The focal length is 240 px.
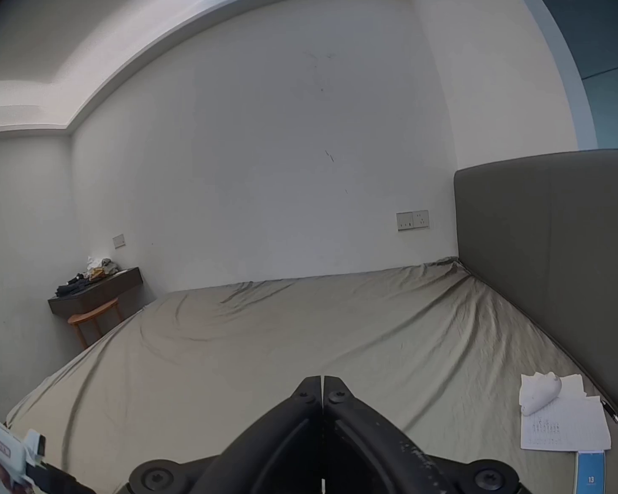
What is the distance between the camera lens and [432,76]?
1007mm

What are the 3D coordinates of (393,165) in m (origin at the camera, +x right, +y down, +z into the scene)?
(0.435, -0.437, 1.171)

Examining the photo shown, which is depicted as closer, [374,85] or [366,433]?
[366,433]

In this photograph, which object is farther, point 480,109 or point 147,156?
point 147,156

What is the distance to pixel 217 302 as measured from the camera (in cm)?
120.8

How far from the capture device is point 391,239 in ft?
4.100

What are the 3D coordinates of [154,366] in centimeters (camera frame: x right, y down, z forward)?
(-56.7, 40.8, 67.9)

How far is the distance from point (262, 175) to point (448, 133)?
3.450ft

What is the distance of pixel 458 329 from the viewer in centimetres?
59.8

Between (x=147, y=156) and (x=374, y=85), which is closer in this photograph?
(x=374, y=85)

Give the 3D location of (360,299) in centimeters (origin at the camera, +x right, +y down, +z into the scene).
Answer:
(21.3, 21.7, 95.2)

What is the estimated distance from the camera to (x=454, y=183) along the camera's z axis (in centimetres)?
107.1

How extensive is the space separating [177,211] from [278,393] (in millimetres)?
1396

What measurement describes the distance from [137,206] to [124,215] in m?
0.193

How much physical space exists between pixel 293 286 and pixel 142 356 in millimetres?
808

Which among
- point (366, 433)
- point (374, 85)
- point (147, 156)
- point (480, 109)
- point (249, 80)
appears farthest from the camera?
point (147, 156)

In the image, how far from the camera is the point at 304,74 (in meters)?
1.150

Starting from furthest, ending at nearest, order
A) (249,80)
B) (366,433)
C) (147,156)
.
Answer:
(147,156)
(249,80)
(366,433)

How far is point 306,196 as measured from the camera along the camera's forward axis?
1296mm

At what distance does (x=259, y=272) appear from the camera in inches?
56.73

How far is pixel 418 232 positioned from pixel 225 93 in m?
1.417

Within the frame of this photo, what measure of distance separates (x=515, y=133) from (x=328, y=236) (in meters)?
1.020

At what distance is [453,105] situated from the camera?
38.27 inches
